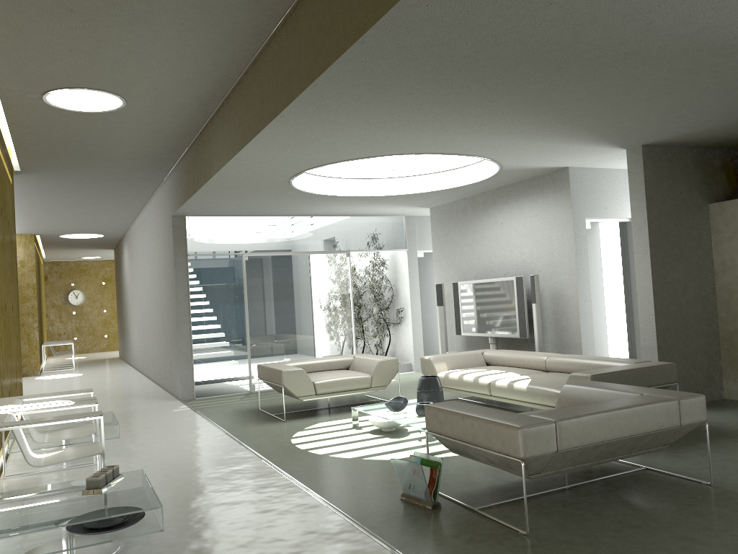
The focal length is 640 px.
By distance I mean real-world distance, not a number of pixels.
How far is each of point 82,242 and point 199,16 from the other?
1438cm

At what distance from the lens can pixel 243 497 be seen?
4.39m

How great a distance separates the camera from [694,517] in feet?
11.5

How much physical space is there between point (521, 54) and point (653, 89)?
144 cm

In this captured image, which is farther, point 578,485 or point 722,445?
point 722,445

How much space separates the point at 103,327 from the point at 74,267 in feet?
7.64

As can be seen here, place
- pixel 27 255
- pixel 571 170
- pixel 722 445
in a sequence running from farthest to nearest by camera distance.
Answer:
pixel 27 255
pixel 571 170
pixel 722 445

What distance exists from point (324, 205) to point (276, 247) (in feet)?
3.92

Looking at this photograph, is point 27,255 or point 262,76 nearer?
point 262,76

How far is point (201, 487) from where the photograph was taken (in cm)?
470

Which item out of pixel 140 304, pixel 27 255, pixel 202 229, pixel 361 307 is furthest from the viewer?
pixel 27 255

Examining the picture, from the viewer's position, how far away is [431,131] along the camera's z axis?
5480 mm

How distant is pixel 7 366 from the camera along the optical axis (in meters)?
6.52

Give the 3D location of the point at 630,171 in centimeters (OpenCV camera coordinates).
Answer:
(273, -110, 667)

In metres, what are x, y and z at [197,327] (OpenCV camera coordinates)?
(-2.54, 0.74, 9.43)

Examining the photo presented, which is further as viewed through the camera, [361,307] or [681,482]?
[361,307]

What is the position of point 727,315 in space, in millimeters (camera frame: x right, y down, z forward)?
(3802, 409, 6777)

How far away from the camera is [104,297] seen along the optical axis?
22.9 m

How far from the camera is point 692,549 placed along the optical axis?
3092mm

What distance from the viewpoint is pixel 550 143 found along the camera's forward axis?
623 centimetres

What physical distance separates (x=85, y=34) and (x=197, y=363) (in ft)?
18.8

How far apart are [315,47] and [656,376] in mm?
3937

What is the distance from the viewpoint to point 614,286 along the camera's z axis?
791 centimetres
